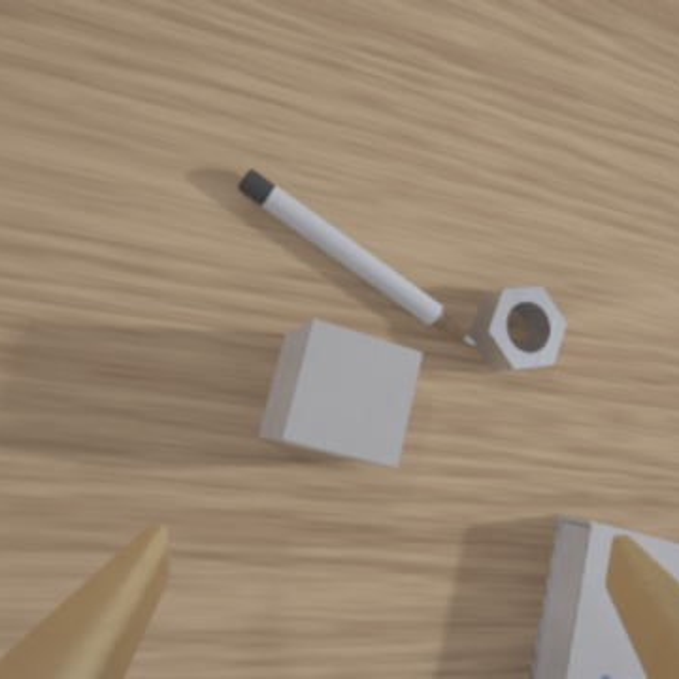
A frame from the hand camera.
- Image up/down needed from the tool axis for the nut: up
- EE-frame vertical error the cube (cm; count down as positive): -1.1
- tool-frame move to the pen (cm; count left and down and forward as positive): 1.5, -4.5, 11.9
- end effector centering move for the surface at (x=278, y=114) (cm; count left and down as positive): 4.2, -9.5
- EE-frame delta to the surface at (x=253, y=563) (cm; count left and down and forward as positive): 4.7, 5.4, 6.7
- the nut observed depth (cm): 27.7
- left or right from the fingertips to the nut: right
